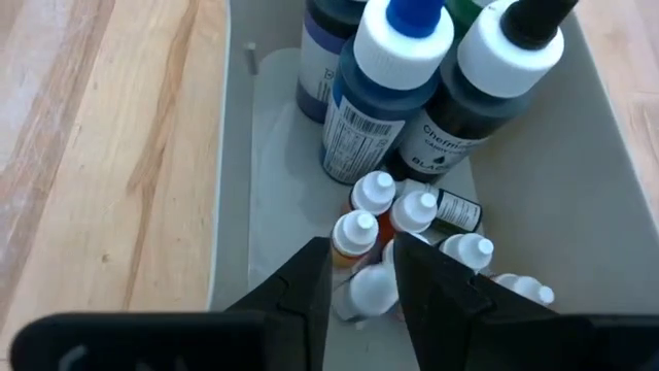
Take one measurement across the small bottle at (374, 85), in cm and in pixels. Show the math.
Physical span ≈ 3.3 cm
Edge pixels: (336, 73), (425, 102)
Span in the image = √((425 − 336)² + (102 − 73)²) = 94 px
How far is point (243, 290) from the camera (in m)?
0.143
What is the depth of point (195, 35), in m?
0.201
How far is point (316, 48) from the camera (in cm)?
14.1
